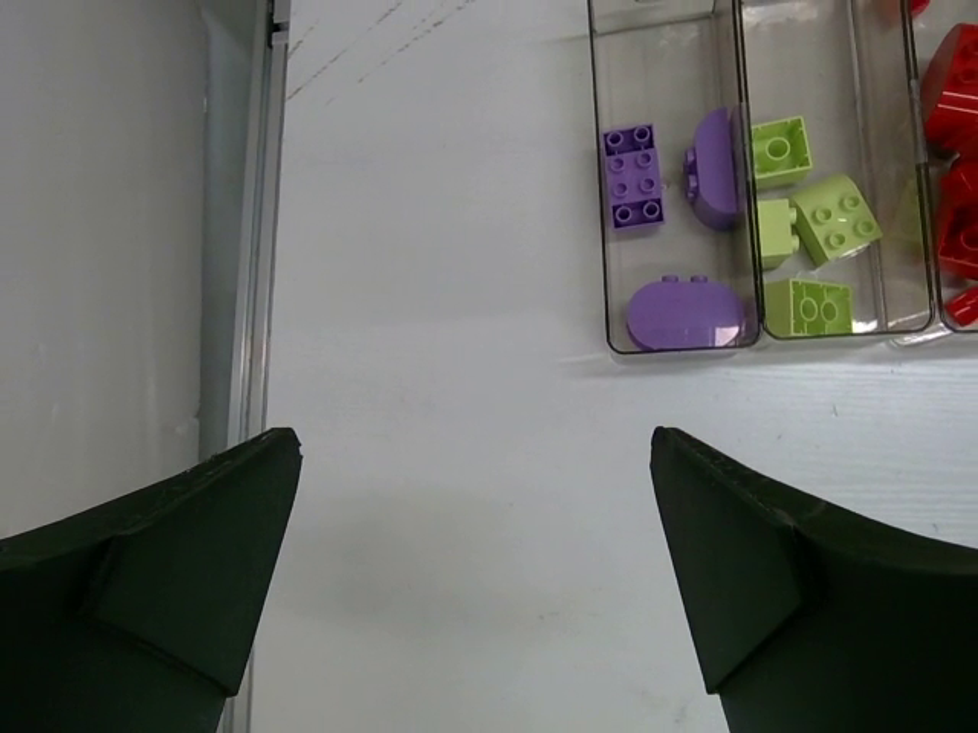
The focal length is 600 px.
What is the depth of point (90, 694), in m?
0.076
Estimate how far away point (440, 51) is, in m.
0.417
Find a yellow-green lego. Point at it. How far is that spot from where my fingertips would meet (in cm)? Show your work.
Where the fingertips would meet: pixel (469, 440), depth: about 14.9 cm
Yellow-green lego: pixel (836, 225), depth: about 33.0 cm
Ahead = object depth - fingertip depth = 33.0 - 14.9 = 18.1 cm
Right of the fingertips: about 19.7 cm
Down from the fingertips: about -10.0 cm
Total distance = sqrt(ahead^2 + right^2 + down^2) = sqrt(18.1^2 + 19.7^2 + (-10.0)^2) = 28.6 cm
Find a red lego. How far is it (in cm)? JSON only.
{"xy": [949, 92], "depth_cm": 30.7}
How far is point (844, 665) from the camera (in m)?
0.068
